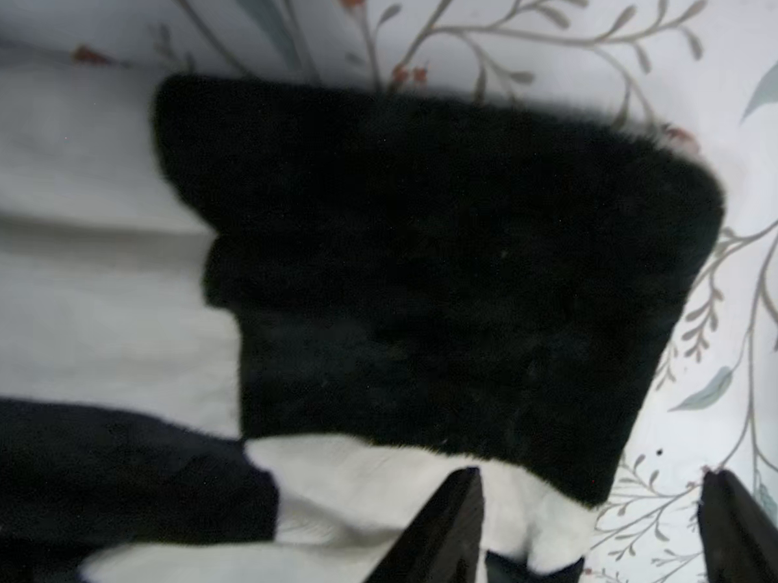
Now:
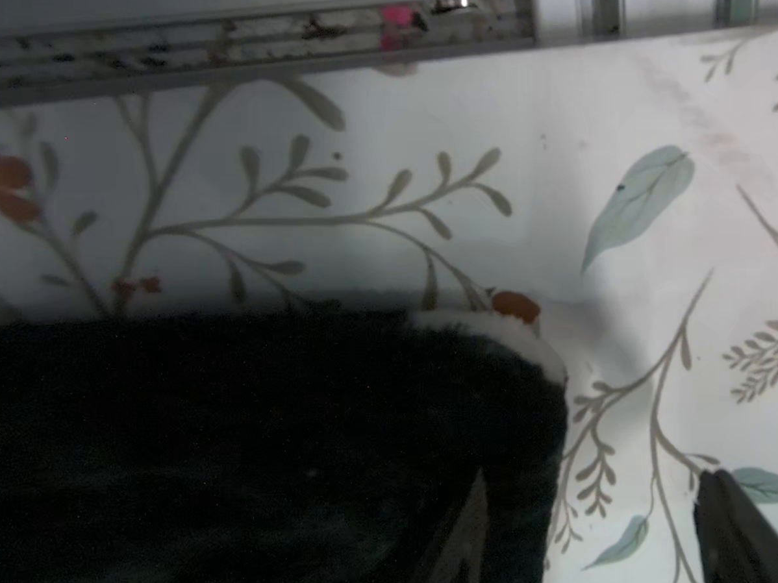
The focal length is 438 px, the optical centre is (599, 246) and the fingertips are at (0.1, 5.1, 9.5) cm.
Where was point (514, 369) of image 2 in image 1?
[692, 183]
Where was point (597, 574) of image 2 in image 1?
[678, 418]
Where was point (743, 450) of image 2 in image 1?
out of view
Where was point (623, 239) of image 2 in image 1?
out of view
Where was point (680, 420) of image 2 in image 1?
out of view
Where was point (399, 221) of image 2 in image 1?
[615, 50]
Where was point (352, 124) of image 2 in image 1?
out of view
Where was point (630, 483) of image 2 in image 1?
[727, 333]
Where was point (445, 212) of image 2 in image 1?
[652, 48]
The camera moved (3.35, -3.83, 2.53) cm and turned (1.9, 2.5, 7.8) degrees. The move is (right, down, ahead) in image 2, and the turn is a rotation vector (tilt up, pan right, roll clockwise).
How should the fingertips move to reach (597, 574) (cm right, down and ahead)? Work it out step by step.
Same point in image 1: (678, 418)
Lens distortion: small
Corrected for the turn = (678, 418) rotated by (-1.9, -2.5, -7.8) degrees = (683, 422)
Parallax in y = 422 - 574 = -152 px
Pixels from centre = 422 - 246 = 176 px
Depth = (focal length * move down - pixels from centre * move ahead) / parallax = (438 * (-3.83) - 176 * 2.53) / (-152) = (-1677.54 - 445.28) / (-152) = -2122.82 / (-152) = 14.0 cm
Right of the camera ~ -0.1 cm
Down from the camera ~ 9.8 cm
Offset = (right, down, depth) - fingertips = (-0.1, 9.8, 14.0) - (0.1, 5.1, 9.5) = (-0.2, 4.7, 4.5) cm
Would closing now pinch that exact spot? no
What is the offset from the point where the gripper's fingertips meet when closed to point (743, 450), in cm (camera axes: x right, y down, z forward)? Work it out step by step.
Same point in image 1: out of view, so can't triangulate
Depth ~ 13.0 cm
Right of the camera ~ 4.3 cm
Down from the camera ~ 5.7 cm
Offset = (right, down, depth) - fingertips = (4.3, 5.7, 13.0) - (0.1, 5.1, 9.5) = (4.2, 0.6, 3.5) cm
Would closing now pinch that exact spot? no
